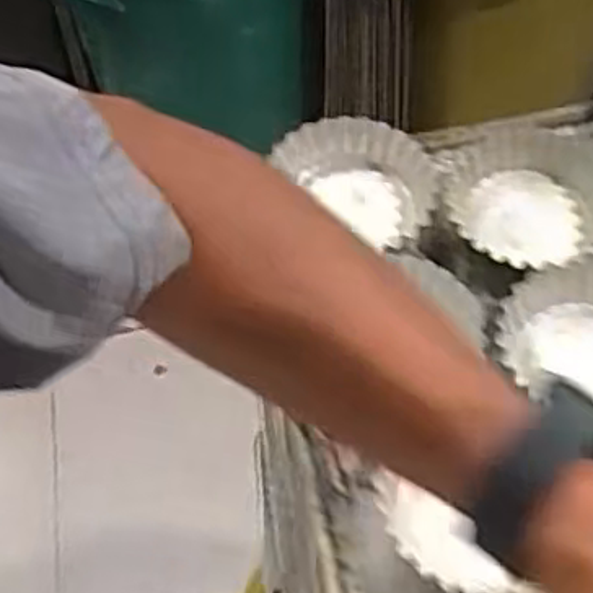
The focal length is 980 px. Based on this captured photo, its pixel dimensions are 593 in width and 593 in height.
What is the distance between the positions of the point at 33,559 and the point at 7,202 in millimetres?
1218

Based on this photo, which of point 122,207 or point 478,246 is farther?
point 478,246

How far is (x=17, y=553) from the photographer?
140.4 cm

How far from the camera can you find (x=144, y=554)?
1.38 metres

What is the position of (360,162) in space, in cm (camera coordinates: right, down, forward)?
(4.0, -8.4, 60.4)

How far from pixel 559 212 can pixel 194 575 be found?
930 millimetres

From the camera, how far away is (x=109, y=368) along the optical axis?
1.57 meters

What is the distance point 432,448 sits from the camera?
0.30 metres

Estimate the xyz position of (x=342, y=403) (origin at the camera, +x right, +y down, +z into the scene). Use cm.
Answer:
(1.5, 3.4, 31.5)

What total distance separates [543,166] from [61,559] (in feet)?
3.40

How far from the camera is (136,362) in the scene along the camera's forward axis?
157.6cm

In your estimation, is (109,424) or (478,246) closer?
(478,246)

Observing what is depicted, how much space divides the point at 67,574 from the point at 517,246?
3.355 ft

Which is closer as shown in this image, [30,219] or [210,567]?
[30,219]

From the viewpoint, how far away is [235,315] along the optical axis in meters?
0.32

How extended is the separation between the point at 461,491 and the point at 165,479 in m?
1.16

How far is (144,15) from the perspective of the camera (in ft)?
4.39

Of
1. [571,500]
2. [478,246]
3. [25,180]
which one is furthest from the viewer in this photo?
[478,246]

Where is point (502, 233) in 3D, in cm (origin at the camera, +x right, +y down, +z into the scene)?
(12.4, -3.8, 58.0)

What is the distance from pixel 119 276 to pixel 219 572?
110.5 cm

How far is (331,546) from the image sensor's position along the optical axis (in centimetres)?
47.8

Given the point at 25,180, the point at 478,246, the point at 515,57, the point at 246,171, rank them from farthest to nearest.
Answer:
1. the point at 515,57
2. the point at 478,246
3. the point at 246,171
4. the point at 25,180

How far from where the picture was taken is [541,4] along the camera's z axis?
1.37m
